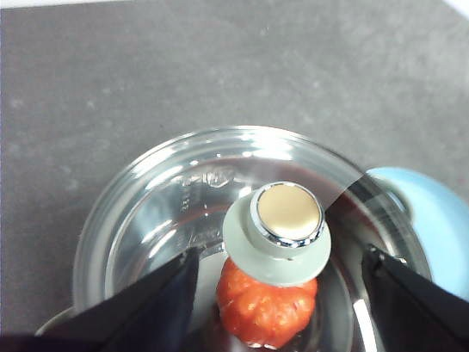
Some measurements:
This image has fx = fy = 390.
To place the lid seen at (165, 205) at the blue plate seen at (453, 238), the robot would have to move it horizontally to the right in the image.
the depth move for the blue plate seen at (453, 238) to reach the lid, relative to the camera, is closer
